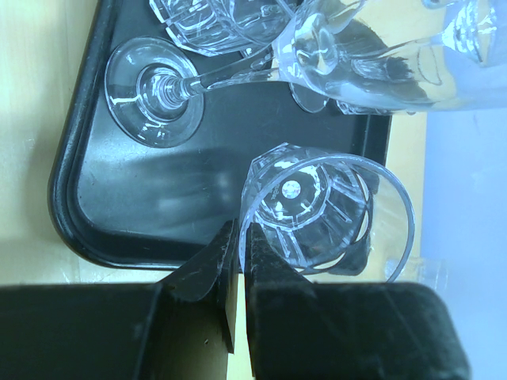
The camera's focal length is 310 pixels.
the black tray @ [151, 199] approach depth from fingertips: 35 mm
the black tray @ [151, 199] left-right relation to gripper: left
